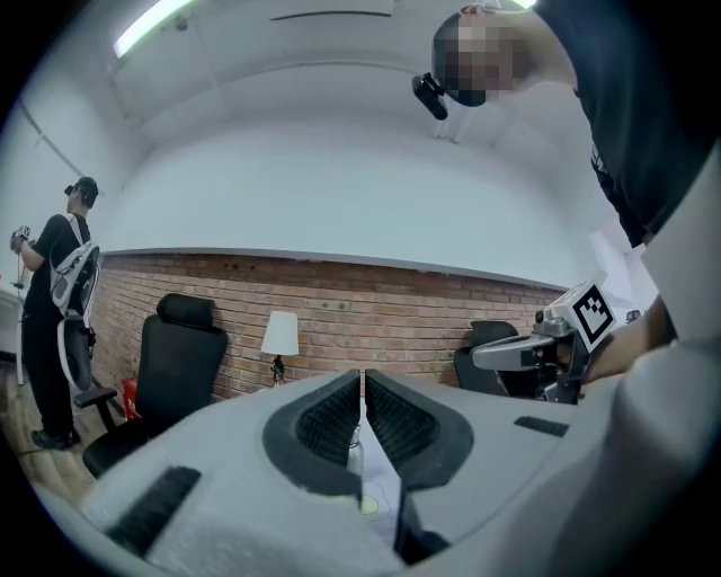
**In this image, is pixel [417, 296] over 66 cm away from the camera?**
yes

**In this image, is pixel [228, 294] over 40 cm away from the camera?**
yes

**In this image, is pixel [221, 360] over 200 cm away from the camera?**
no

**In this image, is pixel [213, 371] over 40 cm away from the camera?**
yes

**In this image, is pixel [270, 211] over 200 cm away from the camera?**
no

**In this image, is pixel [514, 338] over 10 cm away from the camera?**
yes

